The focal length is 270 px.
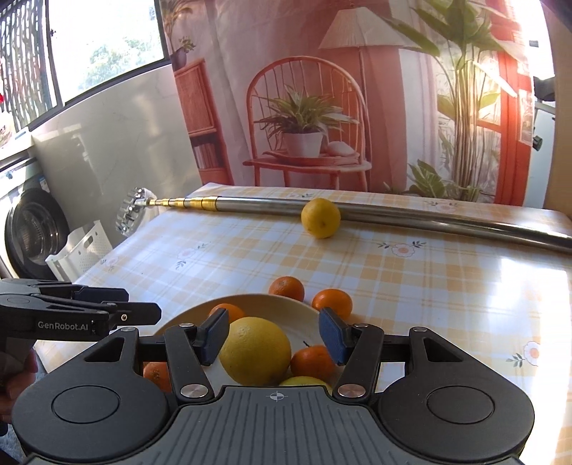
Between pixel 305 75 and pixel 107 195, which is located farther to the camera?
pixel 107 195

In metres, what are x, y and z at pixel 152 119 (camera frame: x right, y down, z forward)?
(-0.606, -0.652, 1.118)

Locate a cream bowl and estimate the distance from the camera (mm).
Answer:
(257, 298), 263 mm

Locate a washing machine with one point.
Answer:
(32,233)

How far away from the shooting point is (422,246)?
0.320 metres

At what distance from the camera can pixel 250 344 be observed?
0.177 m

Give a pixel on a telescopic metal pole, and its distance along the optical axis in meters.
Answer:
[410,214], 0.348 meters

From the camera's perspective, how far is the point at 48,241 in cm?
107.0

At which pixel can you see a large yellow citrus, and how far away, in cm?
(255, 351), 17.5 cm

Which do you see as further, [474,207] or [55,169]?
[55,169]

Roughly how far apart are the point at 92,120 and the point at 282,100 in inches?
40.12

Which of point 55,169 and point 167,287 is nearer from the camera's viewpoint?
point 167,287

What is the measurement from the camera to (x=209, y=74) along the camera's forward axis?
795 mm

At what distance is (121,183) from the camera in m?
1.231

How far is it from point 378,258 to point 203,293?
0.224m

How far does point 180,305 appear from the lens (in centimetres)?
31.3

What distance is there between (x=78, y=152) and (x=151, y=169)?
448mm

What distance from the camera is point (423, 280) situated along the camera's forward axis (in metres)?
0.272

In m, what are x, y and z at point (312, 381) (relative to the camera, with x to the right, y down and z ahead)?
(0.025, 0.086, 0.161)

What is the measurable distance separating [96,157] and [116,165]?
12.8 cm

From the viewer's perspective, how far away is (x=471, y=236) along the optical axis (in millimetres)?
310
